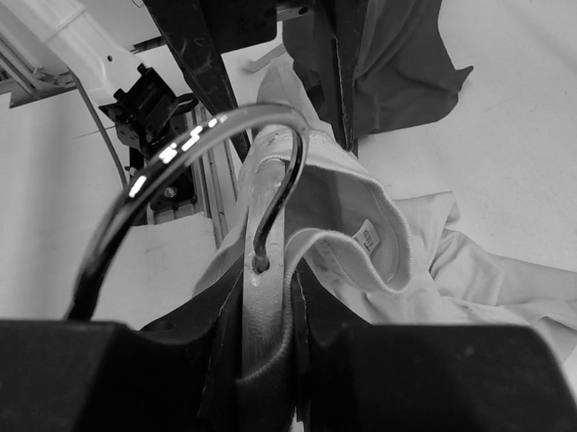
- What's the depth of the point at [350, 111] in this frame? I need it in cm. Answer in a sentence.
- That's 19 cm.
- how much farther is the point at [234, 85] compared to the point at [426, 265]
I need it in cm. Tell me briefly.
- Around 24 cm, I think.
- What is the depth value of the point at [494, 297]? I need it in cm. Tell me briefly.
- Maybe 37 cm.
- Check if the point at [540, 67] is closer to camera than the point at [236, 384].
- No.
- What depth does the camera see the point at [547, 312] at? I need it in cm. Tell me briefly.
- Maybe 34 cm.
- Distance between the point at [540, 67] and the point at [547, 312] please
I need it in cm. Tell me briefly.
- About 40 cm.
